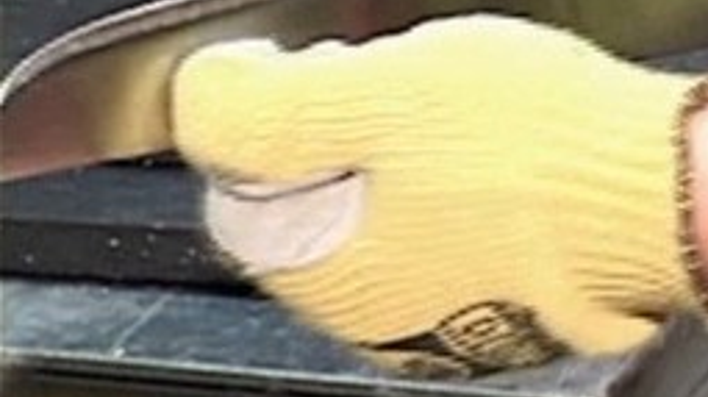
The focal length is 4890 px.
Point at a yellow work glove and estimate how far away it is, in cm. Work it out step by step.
Location: (451, 190)
Edge pixels: (179, 145), (689, 223)
Size in pixels = sqrt((689 - 179)**2 + (223 - 145)**2) = 516 px
Real size ~ 13.6 cm
Depth = focal length * real size / size in pixels = 4890 * 13.6 / 516 = 128.9 cm
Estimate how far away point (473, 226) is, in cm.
127.9
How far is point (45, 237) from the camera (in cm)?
159.8
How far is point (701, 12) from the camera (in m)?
1.497
